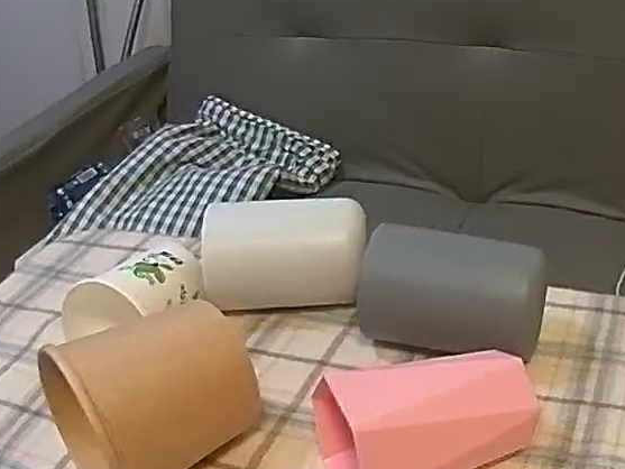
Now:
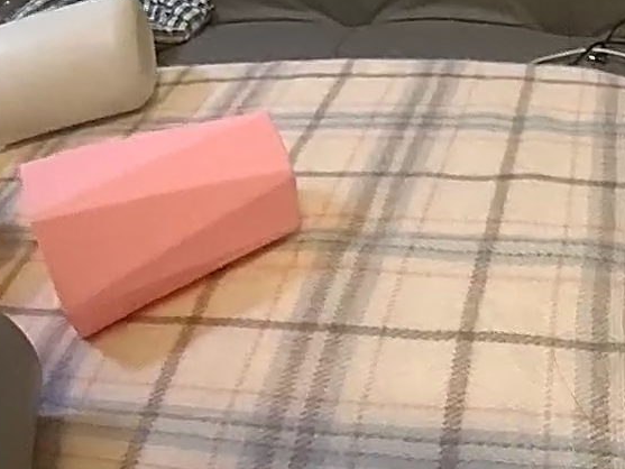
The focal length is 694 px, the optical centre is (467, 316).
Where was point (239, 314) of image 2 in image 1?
out of view
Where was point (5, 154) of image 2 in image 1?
[223, 319]
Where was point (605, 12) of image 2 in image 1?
out of view
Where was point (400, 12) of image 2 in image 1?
[516, 195]
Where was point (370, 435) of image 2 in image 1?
out of view
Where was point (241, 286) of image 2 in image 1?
out of view
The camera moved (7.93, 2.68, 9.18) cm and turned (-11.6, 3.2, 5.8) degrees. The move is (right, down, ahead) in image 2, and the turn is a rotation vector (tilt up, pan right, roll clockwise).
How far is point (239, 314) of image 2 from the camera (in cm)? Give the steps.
Same point in image 1: out of view, so can't triangulate
Depth ~ 24.1 cm
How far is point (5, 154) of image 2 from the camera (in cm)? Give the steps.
Same point in image 1: (223, 319)
Lens distortion: too large to triangulate
Depth ~ 32.6 cm
